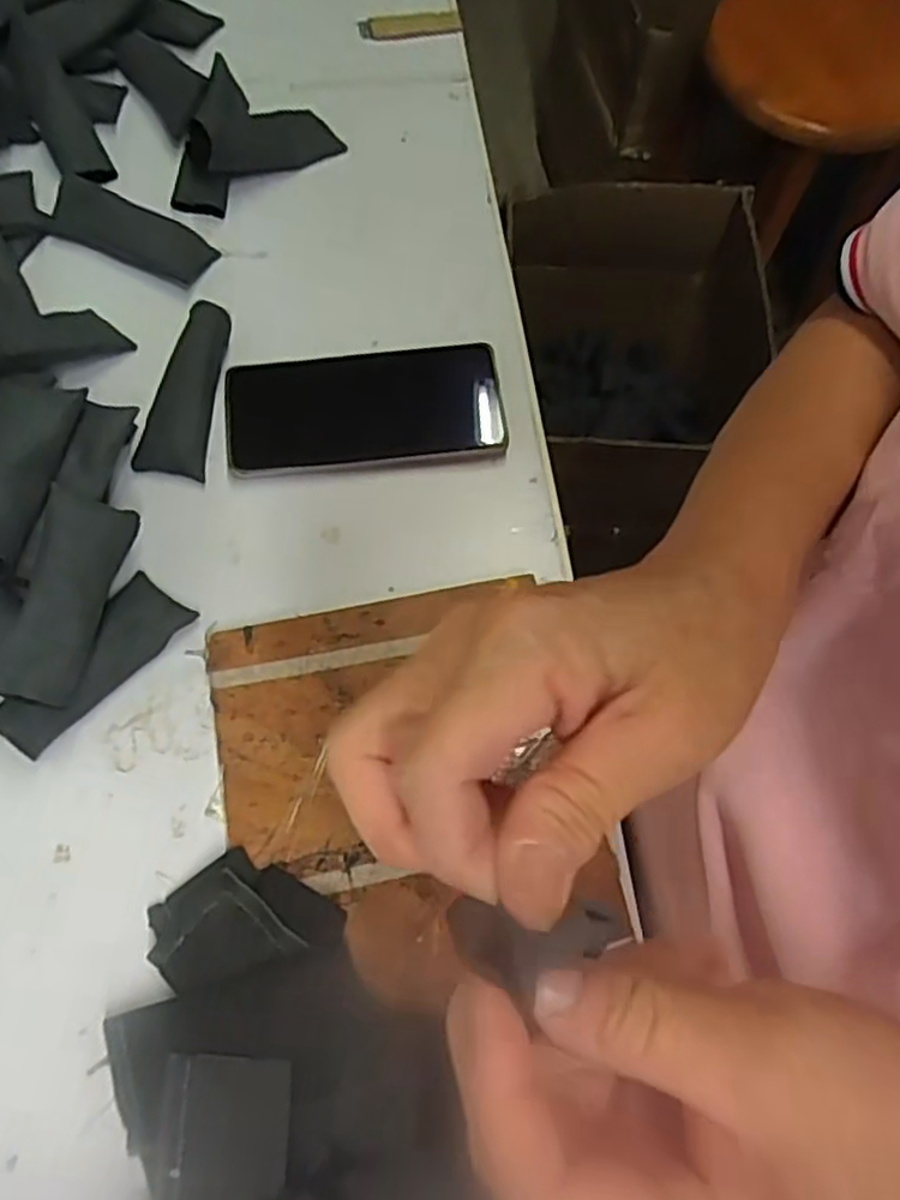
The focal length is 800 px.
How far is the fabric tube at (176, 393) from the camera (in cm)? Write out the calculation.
Edge pixels: (198, 301), (167, 474)
True span parallel to the image plane ≈ 10.1 cm
Span in pixels = √((198 - 167)² + (474 - 301)²) = 176 px
Distance = focal length · true span / span in pixels = 800 · 10.1 / 176 = 45.9 cm
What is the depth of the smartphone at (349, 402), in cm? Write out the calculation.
Edge pixels: (225, 426), (500, 397)
True span parallel to the image plane ≈ 16.3 cm
Span in pixels = √((500 - 225)² + (426 - 397)²) = 277 px
Distance = focal length · true span / span in pixels = 800 · 16.3 / 277 = 47.1 cm
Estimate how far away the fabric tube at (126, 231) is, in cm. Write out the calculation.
Edge pixels: (56, 199), (215, 262)
True span parallel to the image plane ≈ 10.7 cm
Span in pixels = √((215 - 56)² + (262 - 199)²) = 171 px
Distance = focal length · true span / span in pixels = 800 · 10.7 / 171 = 50.1 cm
